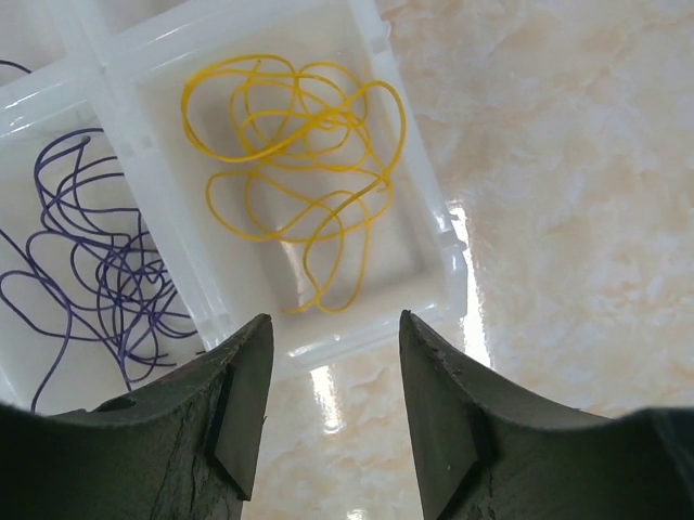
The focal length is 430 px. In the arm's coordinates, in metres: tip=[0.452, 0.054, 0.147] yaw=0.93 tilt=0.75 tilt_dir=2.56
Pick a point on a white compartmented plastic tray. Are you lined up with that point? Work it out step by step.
White compartmented plastic tray: pixel (131, 54)
Where the gripper would land, going straight down: (349, 270)
Gap right in the image: about -0.093 m
Gap up in the image: about 0.105 m
Image right, in the arm's axes = (cos(yaw), sin(yaw)) = (cos(0.93), sin(0.93)) = (0.598, 0.802)
Image up, in the arm's axes = (-sin(yaw), cos(yaw)) = (-0.802, 0.598)
Move = gap right * image right + gap up * image up = -0.093 * (0.598, 0.802) + 0.105 * (-0.802, 0.598) = (-0.140, -0.012) m
Target = tip + move = (0.452, 0.054) + (-0.140, -0.012) = (0.312, 0.042) m
Distance to move = sqrt((-0.140)^2 + (-0.012)^2) = 0.141 m
Lined up (within 0.02 m)? 0.141 >= 0.02, so no
